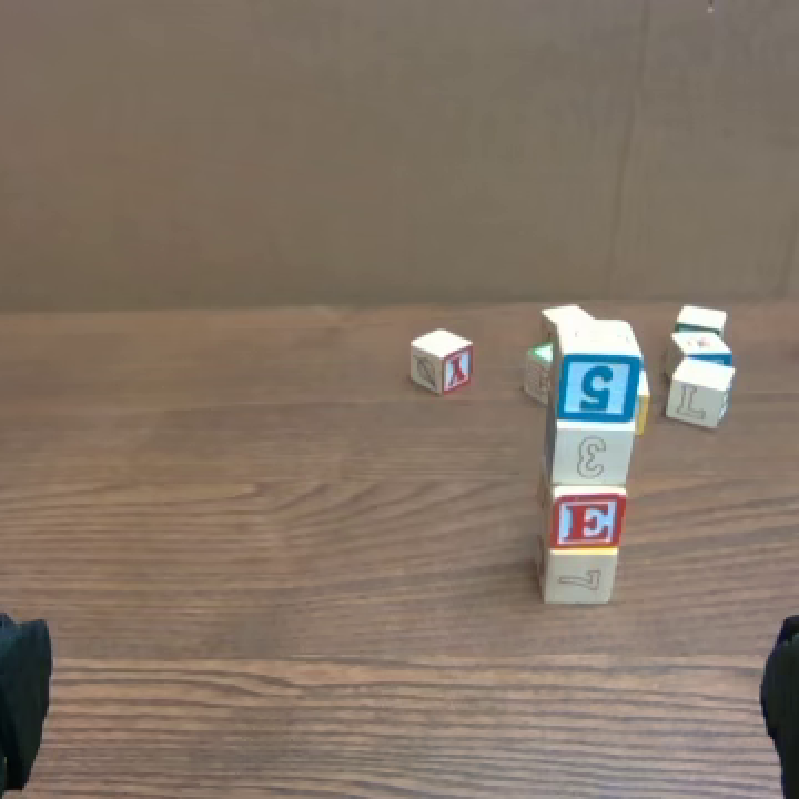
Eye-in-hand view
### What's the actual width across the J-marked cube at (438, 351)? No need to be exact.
0.04 m

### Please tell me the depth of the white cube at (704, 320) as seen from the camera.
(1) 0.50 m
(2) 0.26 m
(1) 0.50 m

